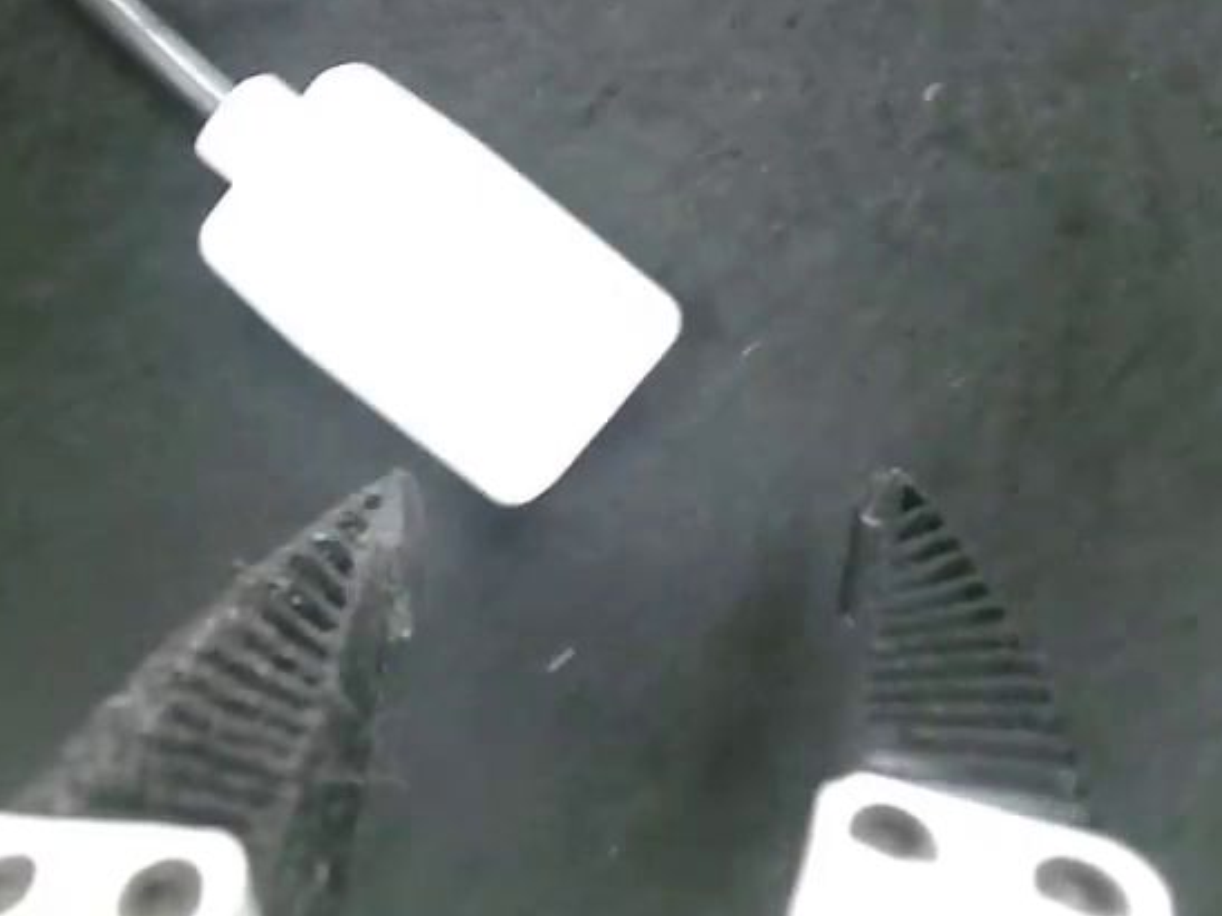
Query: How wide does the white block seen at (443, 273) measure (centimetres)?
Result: Approx. 3.1 cm
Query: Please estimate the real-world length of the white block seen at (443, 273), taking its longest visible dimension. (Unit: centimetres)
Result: Approx. 5.6 cm
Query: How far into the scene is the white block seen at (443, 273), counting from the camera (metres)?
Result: Approx. 0.113 m
